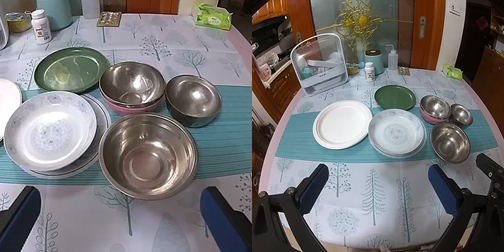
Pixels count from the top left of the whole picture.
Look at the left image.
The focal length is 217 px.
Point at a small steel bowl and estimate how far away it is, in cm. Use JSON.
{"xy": [193, 100], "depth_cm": 41.0}
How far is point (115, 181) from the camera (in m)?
0.30
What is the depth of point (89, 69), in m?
0.50
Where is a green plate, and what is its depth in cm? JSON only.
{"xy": [70, 69], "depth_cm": 50.7}
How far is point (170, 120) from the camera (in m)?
0.36
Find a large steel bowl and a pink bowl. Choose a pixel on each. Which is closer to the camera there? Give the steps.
Large steel bowl: at (148, 155), depth ≈ 37.4 cm
Pink bowl: at (132, 88), depth ≈ 42.3 cm
Depths: 37.4 < 42.3
Closer to the camera: large steel bowl
